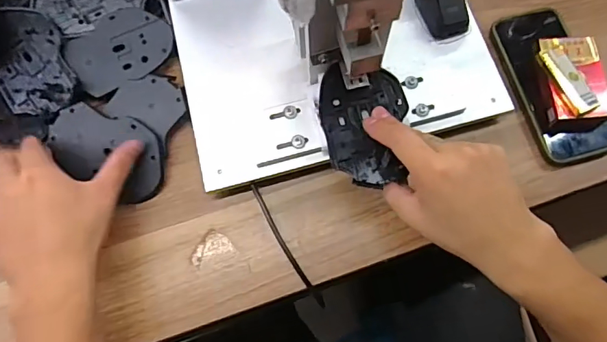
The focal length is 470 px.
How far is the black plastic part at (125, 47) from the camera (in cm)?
46.1
